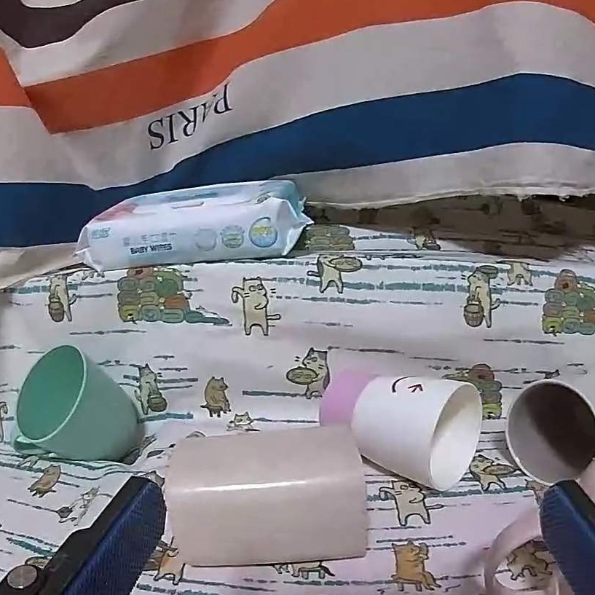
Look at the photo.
- I'd like to know the width of the white paper cup located at (418,425). Measure in centimetres. Leave out the unit.
= 6.8
- Actual length of the white paper cup located at (418,425), please. Measure in centimetres. Leave out the unit.
= 12.5
- So how far is the striped cloth located at (98,34) from the white paper cup located at (418,425)? Measure in centimetres. Leave out the unit.
= 46.8
